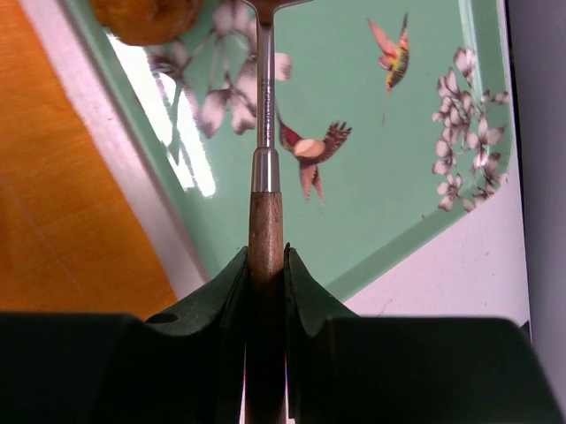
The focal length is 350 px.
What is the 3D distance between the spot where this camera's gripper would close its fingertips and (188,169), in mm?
90

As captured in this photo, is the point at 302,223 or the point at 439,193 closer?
the point at 302,223

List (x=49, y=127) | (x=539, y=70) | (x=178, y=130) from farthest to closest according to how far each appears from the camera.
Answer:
(x=539, y=70), (x=178, y=130), (x=49, y=127)

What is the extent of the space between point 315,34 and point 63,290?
0.718 feet

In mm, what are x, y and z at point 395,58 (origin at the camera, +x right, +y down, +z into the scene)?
(86, -121, 263)

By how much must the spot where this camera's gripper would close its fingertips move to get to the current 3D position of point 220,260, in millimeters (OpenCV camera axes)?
(-35, 12, 79)

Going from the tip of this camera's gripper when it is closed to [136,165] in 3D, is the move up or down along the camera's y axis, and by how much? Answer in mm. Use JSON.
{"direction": "up", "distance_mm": 46}

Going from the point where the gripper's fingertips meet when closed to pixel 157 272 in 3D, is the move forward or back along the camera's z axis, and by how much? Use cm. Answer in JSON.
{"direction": "forward", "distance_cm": 5.9}

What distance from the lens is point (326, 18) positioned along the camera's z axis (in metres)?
0.230

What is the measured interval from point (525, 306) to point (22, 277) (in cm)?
52.3

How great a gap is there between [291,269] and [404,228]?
0.705 ft

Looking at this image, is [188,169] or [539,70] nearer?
[188,169]

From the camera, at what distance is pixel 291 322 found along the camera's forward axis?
0.076 metres

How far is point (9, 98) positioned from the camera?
0.523 feet

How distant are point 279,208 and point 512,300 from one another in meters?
0.426

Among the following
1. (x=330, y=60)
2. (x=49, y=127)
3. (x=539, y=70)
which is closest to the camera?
(x=49, y=127)

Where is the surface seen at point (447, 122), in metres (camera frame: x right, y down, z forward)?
(0.145, -0.084, 0.303)

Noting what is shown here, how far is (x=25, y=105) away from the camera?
0.163 meters

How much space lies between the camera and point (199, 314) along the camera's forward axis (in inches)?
3.09

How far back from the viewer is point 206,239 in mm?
222

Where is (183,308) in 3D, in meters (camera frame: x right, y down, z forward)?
(-0.024, 0.022, 0.083)

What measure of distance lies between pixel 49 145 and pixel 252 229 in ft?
0.413

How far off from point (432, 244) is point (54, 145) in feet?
1.003

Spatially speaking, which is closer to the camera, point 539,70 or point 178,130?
point 178,130

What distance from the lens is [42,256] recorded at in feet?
0.586

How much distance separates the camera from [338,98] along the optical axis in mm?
246

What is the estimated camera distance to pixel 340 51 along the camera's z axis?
0.786ft
